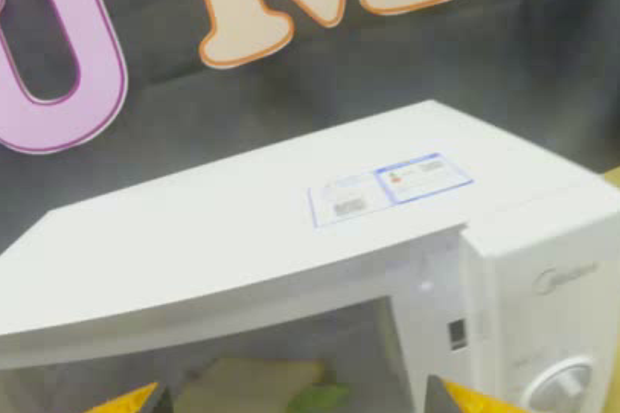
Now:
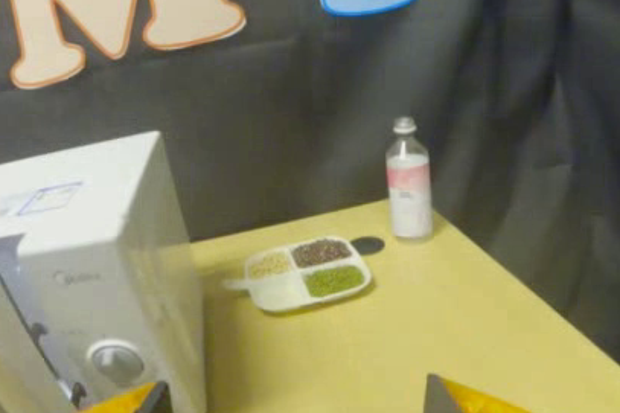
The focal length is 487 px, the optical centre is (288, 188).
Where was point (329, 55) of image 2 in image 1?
[546, 19]
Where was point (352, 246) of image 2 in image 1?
hidden
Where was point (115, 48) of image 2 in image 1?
[328, 14]
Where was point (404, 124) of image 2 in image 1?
out of view
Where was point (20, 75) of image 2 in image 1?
[211, 52]
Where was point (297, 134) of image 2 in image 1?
[536, 107]
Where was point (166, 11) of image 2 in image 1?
out of view
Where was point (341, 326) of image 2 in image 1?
out of view
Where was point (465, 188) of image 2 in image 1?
out of view
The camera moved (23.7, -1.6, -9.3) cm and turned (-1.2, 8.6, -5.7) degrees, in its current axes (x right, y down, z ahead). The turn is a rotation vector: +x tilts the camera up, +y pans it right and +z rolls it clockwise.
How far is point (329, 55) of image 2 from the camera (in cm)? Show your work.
Same point in image 1: (546, 19)
Lens distortion: too large to triangulate
Depth by eye: about 67.4 cm
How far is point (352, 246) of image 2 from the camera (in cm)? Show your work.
Same point in image 1: hidden, so can't triangulate
Depth by eye: about 66.4 cm
